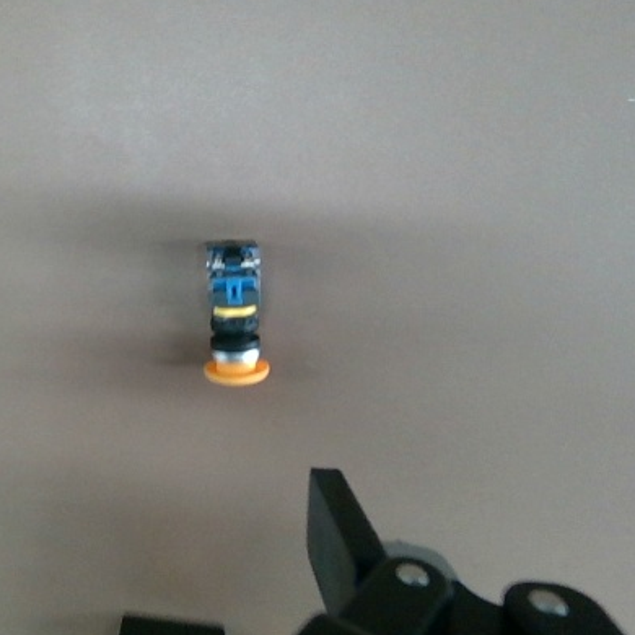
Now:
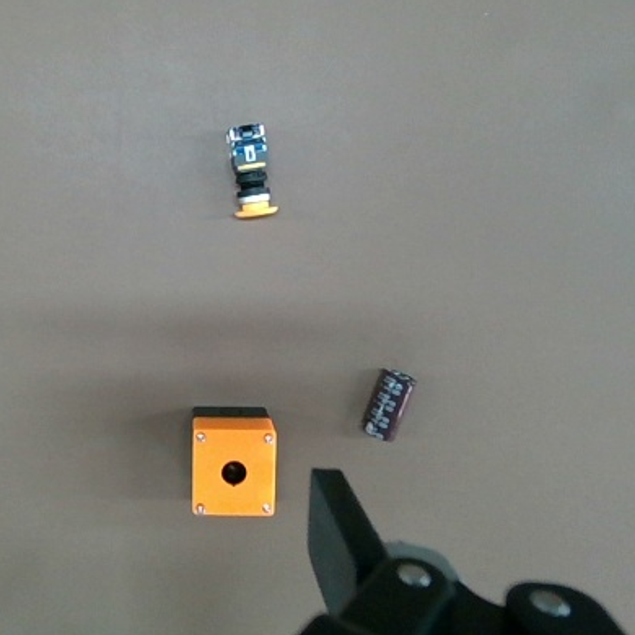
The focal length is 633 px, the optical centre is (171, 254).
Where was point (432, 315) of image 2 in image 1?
[479, 531]
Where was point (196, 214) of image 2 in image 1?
[149, 356]
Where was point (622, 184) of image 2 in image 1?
out of view
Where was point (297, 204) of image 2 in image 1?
[300, 357]
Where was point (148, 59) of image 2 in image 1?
[97, 120]
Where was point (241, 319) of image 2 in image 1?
[202, 508]
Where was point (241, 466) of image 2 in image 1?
out of view
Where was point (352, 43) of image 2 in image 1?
[414, 125]
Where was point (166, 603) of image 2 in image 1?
out of view
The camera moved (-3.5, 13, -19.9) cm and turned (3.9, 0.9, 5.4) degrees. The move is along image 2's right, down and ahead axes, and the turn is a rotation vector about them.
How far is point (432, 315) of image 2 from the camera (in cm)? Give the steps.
Match in image 1: (479, 531)
Lens distortion: small
With the camera's turn undone = (479, 531) rotated by (-3.9, -0.9, -5.4) degrees = (503, 551)
Parallax in y = 551 − 315 = 236 px
Pixels from centre = 551 − 254 = 297 px
Depth = (focal length × move down − pixels from centre × move ahead) / parallax = (633 × 13 − 297 × (-19.9)) / 236 = (8229 − (-5910.3)) / 236 = 14139.3 / 236 = 59.9 cm
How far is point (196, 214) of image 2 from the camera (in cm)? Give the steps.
Match in image 1: (149, 356)
Lens distortion: small
With the camera's turn undone = (149, 356) rotated by (-3.9, -0.9, -5.4) degrees = (151, 403)
Parallax in y = 403 − 214 = 189 px
Pixels from centre = 403 − 254 = 149 px
Depth = (focal length × move down − pixels from centre × move ahead) / parallax = (633 × 13 − 149 × (-19.9)) / 189 = (8229 − (-2965.1)) / 189 = 11194.1 / 189 = 59.2 cm
